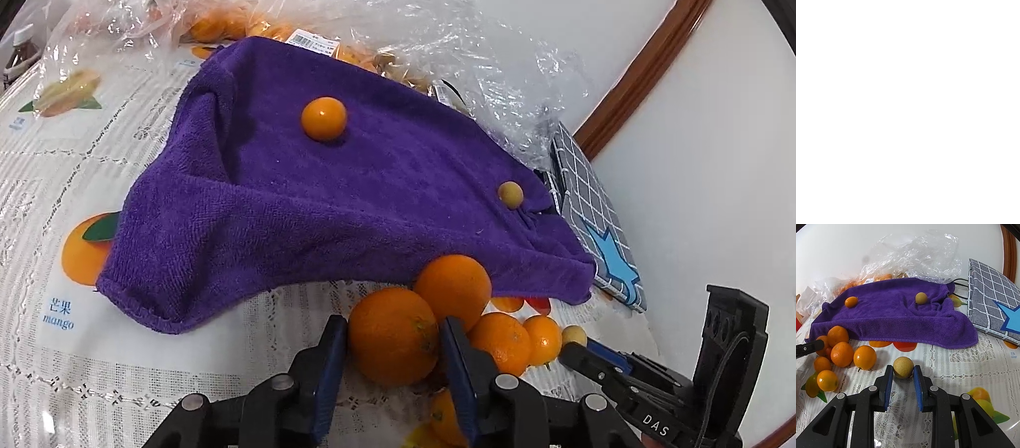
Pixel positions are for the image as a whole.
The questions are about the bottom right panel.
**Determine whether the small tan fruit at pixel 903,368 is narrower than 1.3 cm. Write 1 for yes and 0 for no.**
0

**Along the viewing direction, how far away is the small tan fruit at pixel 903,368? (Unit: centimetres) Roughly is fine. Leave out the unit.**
11

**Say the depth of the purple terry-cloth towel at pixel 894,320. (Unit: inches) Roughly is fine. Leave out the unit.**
6

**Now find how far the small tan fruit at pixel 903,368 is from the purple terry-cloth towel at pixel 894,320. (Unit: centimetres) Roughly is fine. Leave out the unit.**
7

